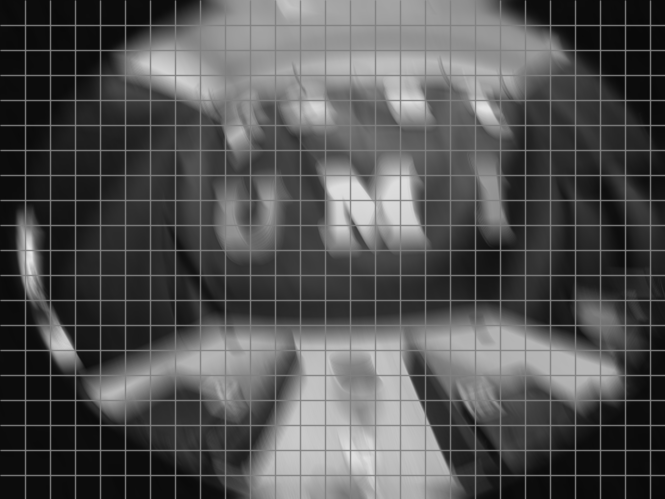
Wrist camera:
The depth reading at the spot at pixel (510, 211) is 70.3 centimeters.
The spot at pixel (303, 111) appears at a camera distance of 89.4 centimeters.
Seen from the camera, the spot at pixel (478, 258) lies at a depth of 74.9 centimeters.
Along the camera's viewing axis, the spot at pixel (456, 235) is 75.2 centimeters out.
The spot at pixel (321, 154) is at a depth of 85.4 centimeters.
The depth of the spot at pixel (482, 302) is 73.7 centimeters.
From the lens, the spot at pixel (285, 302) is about 82.5 centimeters away.
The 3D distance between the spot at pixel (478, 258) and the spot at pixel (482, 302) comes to 21.2 centimeters.
